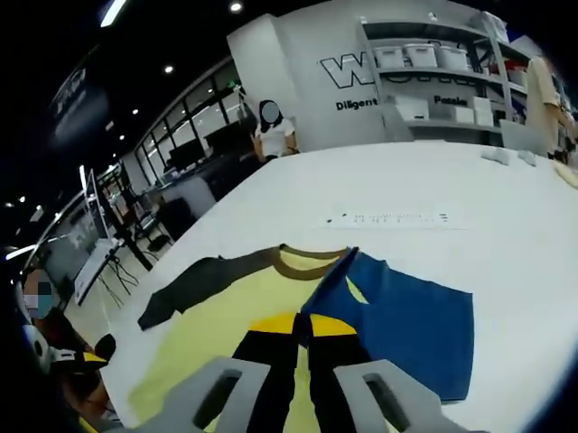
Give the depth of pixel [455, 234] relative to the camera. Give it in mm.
240 mm.
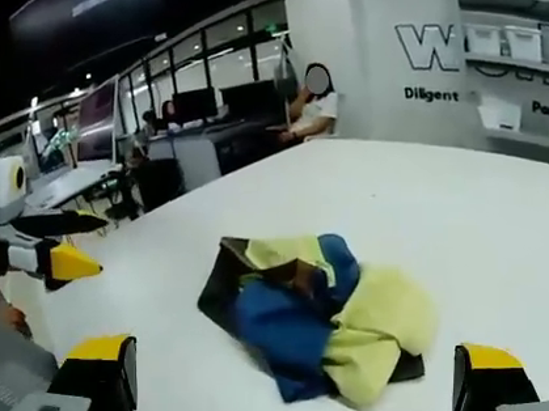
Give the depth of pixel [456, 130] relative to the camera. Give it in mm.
2079 mm.
